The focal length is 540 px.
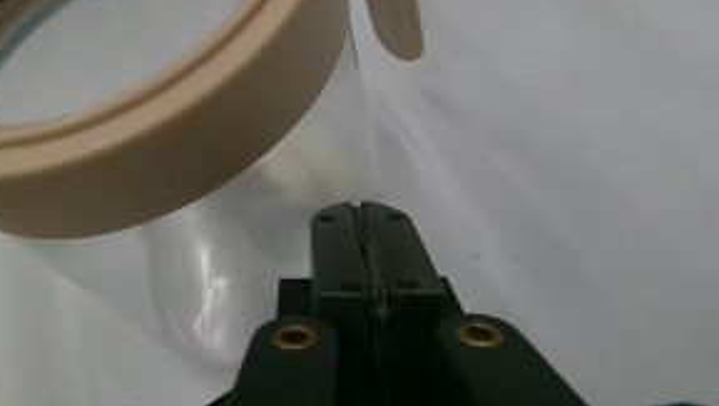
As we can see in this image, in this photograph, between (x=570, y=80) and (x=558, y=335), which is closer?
(x=558, y=335)

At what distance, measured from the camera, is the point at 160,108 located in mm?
75

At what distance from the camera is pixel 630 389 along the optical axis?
12.9 centimetres

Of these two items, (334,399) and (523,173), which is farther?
(523,173)

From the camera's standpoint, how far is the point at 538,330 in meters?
0.138

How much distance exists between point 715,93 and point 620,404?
3.87 inches

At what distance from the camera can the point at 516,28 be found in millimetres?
193

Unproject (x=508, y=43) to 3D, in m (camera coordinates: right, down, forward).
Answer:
(0.050, -0.054, 0.190)

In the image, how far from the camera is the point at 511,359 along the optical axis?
65 millimetres

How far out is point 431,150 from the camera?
0.171 meters

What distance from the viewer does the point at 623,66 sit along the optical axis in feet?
0.582

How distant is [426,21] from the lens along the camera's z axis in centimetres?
20.1

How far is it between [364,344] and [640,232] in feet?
0.335

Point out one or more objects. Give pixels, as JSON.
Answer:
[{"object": "jar", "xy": [120, 98]}]

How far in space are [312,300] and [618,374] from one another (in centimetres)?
8.9

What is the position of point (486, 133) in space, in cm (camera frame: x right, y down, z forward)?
(3.9, -2.1, 17.1)

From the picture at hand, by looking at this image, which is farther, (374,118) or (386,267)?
(374,118)

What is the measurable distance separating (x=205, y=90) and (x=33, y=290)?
13.0 cm
